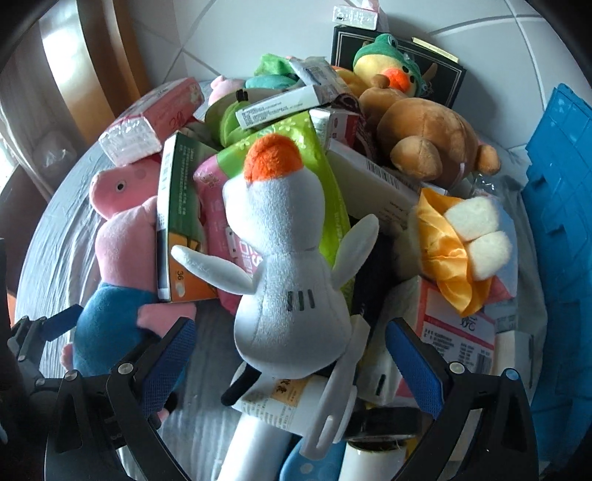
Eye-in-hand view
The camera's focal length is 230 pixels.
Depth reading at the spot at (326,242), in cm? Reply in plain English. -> The spot at (326,242) has a depth from the camera of 13.4 centimetres.
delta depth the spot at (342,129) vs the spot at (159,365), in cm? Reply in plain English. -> The depth of the spot at (342,129) exceeds that of the spot at (159,365) by 8.8 centimetres.
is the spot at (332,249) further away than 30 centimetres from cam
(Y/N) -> N
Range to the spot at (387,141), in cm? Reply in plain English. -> The depth of the spot at (387,141) is 18.0 centimetres.
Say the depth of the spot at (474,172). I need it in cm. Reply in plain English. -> The spot at (474,172) sits 16.5 centimetres from the camera.
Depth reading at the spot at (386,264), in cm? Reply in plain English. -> Seen from the camera, the spot at (386,264) lies at a depth of 15.7 centimetres.
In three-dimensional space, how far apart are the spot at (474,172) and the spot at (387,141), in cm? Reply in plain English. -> The spot at (474,172) and the spot at (387,141) are 9.9 centimetres apart.
